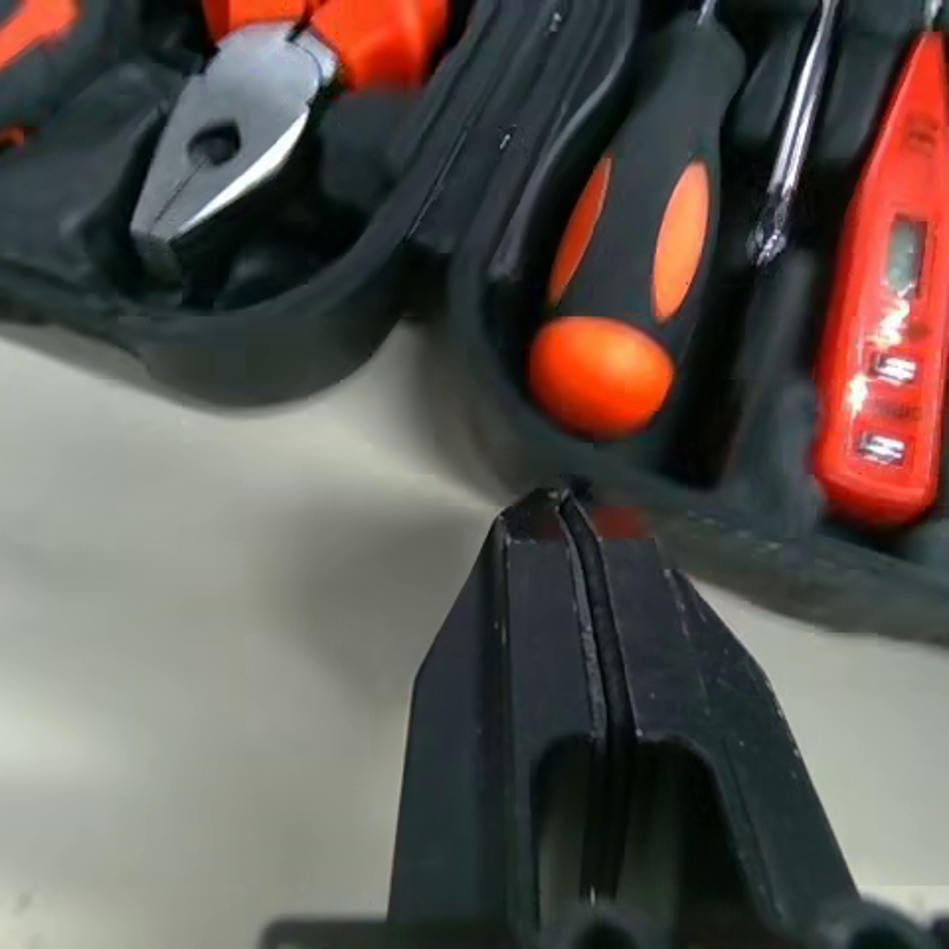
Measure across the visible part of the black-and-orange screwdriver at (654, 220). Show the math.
True size ≈ 2.1 cm
Edges: (580, 201), (714, 236)
Size in the image = sqrt((714 - 580)^2 + (236 - 201)^2) = 138 px
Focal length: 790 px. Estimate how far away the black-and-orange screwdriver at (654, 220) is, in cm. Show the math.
Depth = focal length * true size / size in the image = 790 * 2.1 / 138 = 12.0 cm
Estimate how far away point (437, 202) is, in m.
0.115
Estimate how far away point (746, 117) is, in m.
0.139
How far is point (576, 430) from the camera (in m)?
0.113
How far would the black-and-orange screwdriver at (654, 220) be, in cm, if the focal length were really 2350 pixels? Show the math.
Depth = focal length * true size / size in the image = 2350 * 2.1 / 138 = 35.8 cm
